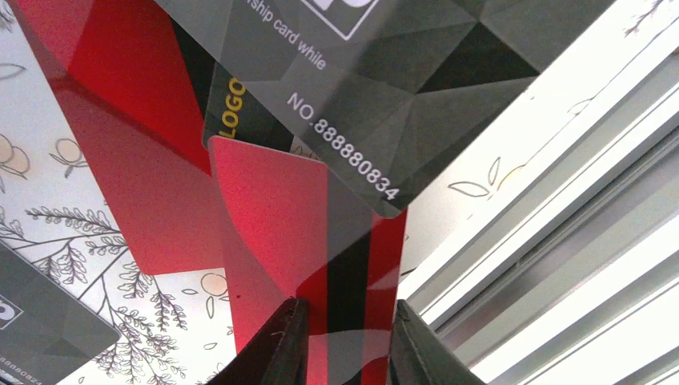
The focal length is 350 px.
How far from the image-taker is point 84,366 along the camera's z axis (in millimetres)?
128

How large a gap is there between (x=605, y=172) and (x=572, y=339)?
53 mm

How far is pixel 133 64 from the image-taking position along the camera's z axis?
0.08 meters

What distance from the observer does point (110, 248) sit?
0.346ft

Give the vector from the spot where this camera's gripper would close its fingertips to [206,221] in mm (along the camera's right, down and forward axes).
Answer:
(-40, -26, 4)

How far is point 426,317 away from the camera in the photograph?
13.1 centimetres

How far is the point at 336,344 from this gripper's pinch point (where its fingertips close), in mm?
11

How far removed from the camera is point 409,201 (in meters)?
0.07

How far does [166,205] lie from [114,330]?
5.7cm

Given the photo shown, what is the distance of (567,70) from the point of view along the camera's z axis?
77 mm

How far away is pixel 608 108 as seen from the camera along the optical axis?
9.5 cm

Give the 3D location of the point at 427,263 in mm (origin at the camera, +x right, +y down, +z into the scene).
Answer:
(30, 25, 121)

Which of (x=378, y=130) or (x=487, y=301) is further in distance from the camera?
(x=487, y=301)

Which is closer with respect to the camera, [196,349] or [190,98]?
[190,98]

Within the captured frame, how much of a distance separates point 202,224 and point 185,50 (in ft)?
0.15

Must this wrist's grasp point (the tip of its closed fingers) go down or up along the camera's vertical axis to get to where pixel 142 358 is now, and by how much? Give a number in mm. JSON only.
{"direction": "down", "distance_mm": 26}

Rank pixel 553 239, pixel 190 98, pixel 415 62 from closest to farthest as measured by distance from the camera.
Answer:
1. pixel 415 62
2. pixel 190 98
3. pixel 553 239

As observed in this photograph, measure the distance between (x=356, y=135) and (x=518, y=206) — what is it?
2.72 inches

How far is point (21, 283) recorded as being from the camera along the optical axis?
0.11 metres

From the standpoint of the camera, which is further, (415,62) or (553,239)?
(553,239)

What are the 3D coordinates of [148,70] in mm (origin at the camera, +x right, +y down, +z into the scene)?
(-46, -29, 83)

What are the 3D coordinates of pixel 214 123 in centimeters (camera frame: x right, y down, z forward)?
(-3.2, -1.7, 8.7)

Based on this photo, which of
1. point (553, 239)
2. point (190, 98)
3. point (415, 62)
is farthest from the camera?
point (553, 239)

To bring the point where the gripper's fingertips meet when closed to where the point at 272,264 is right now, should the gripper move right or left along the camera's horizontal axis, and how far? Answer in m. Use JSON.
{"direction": "left", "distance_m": 0.021}

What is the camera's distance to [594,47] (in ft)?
0.25

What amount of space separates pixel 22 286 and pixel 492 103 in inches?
5.88

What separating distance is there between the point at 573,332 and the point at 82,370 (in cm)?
17.2
